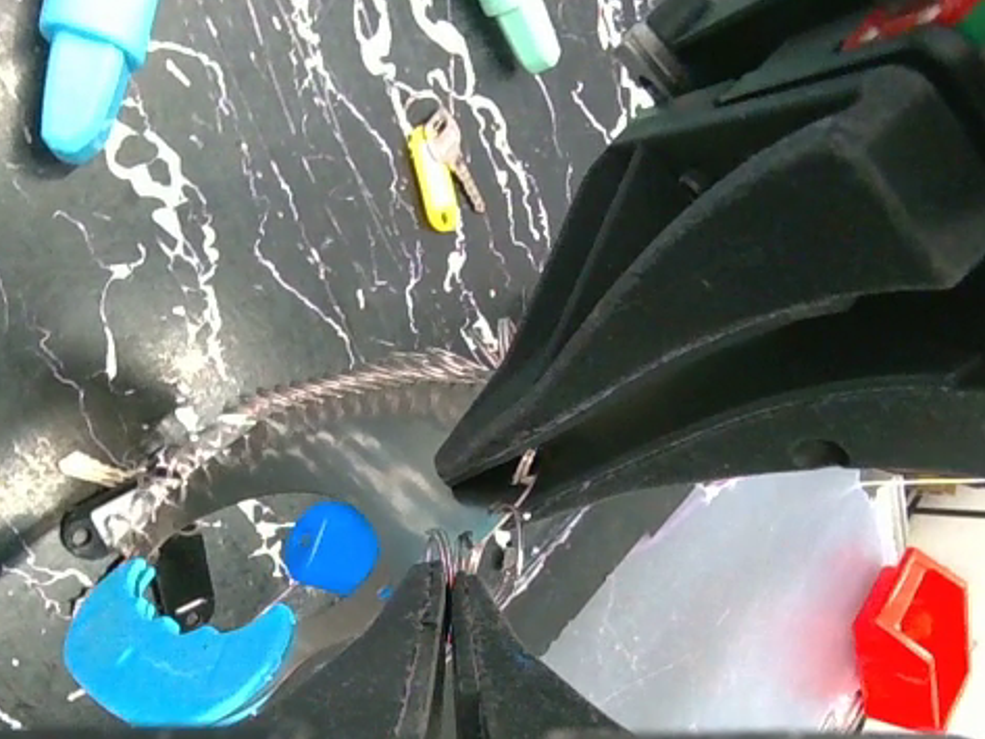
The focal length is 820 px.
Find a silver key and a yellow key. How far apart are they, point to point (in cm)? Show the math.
Silver key: at (442, 132), depth ≈ 38.8 cm
Yellow key: at (434, 173), depth ≈ 38.6 cm
Gap in the image plane ≈ 2.1 cm
Depth gap = 38.8 - 38.6 = 0.2 cm
Total distance = sqrt(gap in the image plane^2 + depth gap^2) = sqrt(2.1^2 + 0.2^2) = 2.1 cm
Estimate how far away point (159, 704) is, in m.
0.181
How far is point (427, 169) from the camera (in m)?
0.384
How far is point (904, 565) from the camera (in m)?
0.873
